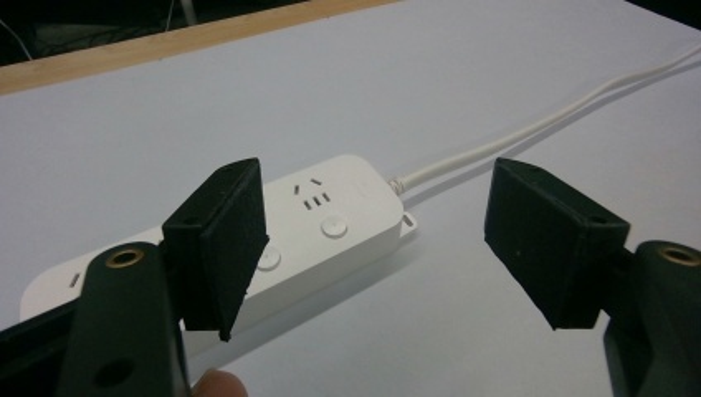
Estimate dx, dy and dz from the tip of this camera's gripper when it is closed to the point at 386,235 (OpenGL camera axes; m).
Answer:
(0.011, -0.016, -0.099)

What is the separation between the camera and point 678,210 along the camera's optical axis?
0.267 metres

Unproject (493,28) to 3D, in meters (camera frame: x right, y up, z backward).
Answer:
(0.180, 0.210, -0.443)

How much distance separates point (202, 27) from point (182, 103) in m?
0.191

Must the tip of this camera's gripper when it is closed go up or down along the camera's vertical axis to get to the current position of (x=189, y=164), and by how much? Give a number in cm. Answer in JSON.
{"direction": "up", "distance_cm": 3.3}

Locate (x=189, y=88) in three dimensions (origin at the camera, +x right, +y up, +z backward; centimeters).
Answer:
(-15.4, 10.5, -34.3)

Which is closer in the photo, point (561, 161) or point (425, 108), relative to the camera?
point (561, 161)

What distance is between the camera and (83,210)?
0.249 m

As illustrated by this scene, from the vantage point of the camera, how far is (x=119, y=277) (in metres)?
0.066

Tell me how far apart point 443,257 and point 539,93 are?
228 millimetres

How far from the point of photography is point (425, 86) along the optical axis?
35.6 centimetres

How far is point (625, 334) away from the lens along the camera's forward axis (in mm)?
68

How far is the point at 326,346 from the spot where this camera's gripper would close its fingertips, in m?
0.113

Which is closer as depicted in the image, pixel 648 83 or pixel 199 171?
pixel 199 171

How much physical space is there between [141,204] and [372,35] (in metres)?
0.311

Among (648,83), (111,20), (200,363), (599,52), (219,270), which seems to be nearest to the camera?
(219,270)

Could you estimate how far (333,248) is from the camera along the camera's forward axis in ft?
0.649

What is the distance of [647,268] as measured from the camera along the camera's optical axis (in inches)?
2.59

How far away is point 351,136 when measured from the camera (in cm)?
30.5

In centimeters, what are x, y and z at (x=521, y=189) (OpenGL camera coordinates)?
(4.4, 0.2, -9.2)

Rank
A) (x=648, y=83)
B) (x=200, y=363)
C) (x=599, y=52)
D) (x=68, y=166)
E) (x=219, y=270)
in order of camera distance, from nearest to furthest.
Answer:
(x=219, y=270) → (x=200, y=363) → (x=68, y=166) → (x=648, y=83) → (x=599, y=52)

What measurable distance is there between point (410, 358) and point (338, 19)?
0.404 m

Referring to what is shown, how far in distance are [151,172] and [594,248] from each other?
0.938 ft

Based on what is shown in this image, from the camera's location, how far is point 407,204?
10.19 inches

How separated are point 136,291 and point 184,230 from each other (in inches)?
0.57

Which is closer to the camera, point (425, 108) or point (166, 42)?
point (425, 108)

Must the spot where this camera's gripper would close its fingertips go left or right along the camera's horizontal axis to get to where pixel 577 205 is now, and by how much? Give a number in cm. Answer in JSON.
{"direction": "right", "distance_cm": 4.0}
